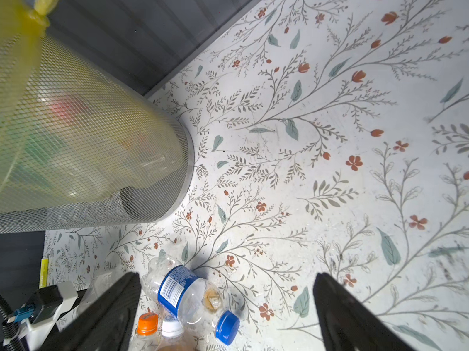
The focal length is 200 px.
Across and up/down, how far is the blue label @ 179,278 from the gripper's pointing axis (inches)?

3 inches to the left / 6 inches down

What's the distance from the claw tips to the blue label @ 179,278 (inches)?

9 inches

